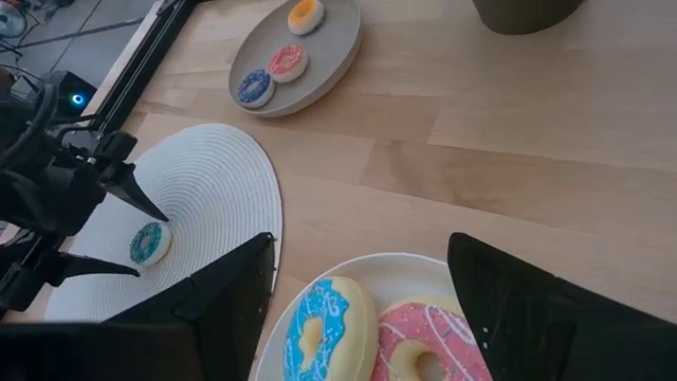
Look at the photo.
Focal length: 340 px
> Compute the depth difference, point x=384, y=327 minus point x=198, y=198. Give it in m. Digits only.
-0.190
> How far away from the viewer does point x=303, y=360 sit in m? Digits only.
0.221
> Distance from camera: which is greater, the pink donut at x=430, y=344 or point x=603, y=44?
point x=603, y=44
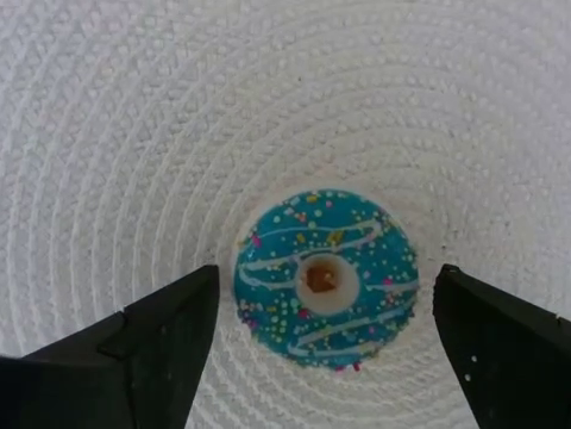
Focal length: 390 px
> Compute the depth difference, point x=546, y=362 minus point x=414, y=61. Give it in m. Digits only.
-0.042
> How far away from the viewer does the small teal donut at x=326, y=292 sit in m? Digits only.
0.091
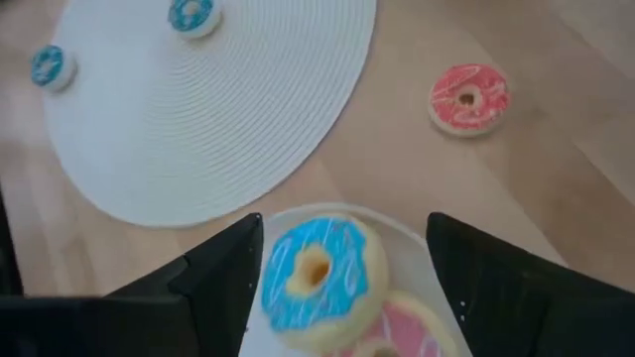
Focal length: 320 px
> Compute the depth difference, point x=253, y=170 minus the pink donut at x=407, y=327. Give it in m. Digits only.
0.083
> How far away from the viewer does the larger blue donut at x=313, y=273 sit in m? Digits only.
0.195
